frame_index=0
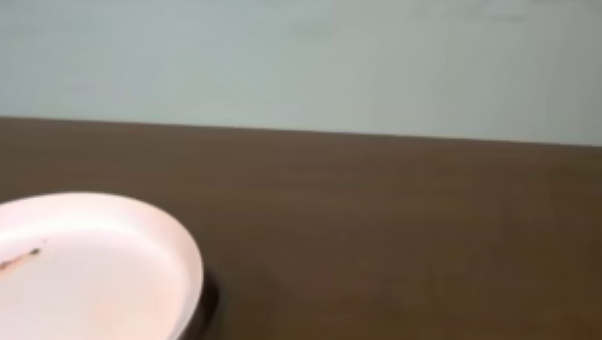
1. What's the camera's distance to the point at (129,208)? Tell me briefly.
About 16.7 inches.
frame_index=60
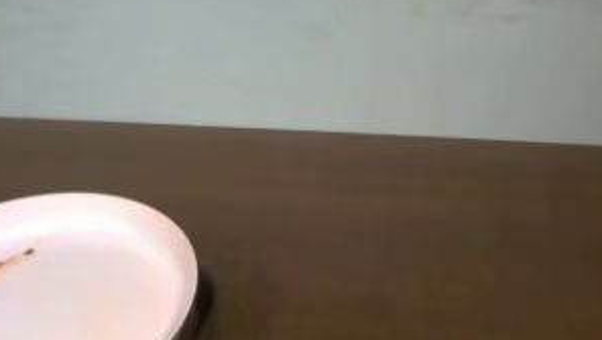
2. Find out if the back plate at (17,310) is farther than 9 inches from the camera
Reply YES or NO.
YES
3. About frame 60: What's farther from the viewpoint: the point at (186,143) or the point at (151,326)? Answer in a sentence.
The point at (186,143) lies farther out.
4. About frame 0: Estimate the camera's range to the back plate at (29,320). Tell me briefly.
14.6 inches from the camera.
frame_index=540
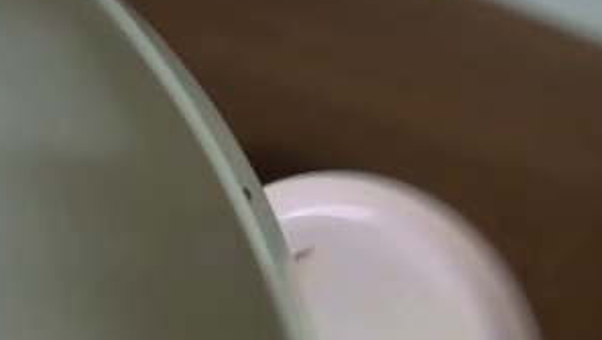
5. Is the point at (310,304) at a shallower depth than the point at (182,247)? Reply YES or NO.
NO
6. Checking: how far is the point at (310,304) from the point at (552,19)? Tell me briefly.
Close to 13.2 inches.
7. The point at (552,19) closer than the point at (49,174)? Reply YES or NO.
NO
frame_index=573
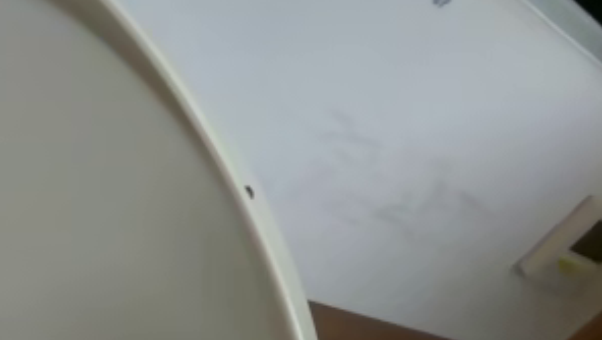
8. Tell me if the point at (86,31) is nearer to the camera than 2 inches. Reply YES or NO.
NO
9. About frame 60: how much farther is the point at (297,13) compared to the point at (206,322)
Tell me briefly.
8.1 inches farther.
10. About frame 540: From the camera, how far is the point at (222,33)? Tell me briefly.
Approximately 15.9 inches.
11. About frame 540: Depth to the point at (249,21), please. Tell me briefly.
Estimated at 16.4 inches.
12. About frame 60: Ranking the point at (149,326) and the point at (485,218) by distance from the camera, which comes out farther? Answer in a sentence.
The point at (485,218) lies farther out.
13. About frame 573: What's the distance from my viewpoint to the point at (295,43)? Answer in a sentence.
It's 20.1 inches away.
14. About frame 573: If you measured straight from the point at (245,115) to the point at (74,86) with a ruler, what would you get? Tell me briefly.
Straight line: 16.9 inches.
